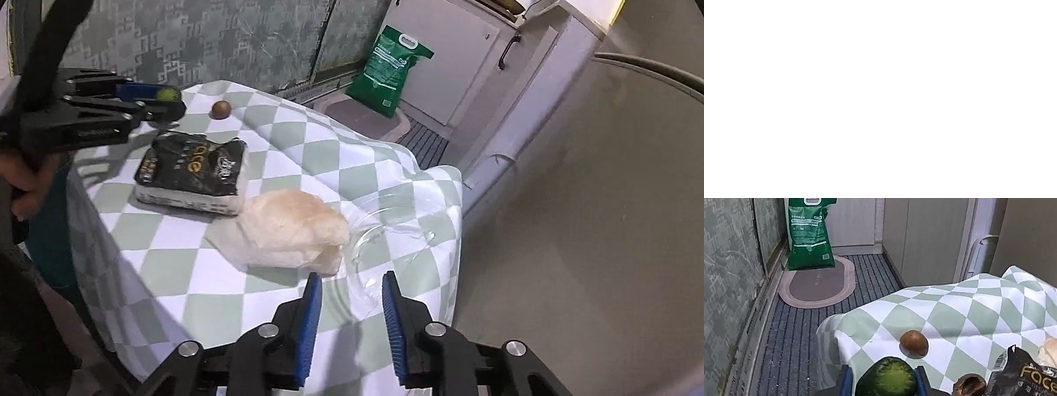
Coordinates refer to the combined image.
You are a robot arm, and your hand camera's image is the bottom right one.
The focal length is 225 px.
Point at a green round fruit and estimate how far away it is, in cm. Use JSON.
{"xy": [885, 394], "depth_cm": 10.1}
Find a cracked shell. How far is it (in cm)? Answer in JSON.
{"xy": [968, 388], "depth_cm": 13.0}
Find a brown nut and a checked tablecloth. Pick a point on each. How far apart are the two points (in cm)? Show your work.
Brown nut: pixel (913, 342), depth ≈ 15.6 cm
Checked tablecloth: pixel (961, 306), depth ≈ 19.1 cm
Gap across the image ≈ 5.5 cm
Depth gap = 19.1 - 15.6 = 3.5 cm
Distance = √(gap across the image² + depth gap²) = √(5.5² + 3.5²) = 6.5 cm
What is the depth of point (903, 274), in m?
1.017
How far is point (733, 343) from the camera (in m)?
0.528
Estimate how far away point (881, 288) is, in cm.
108.3
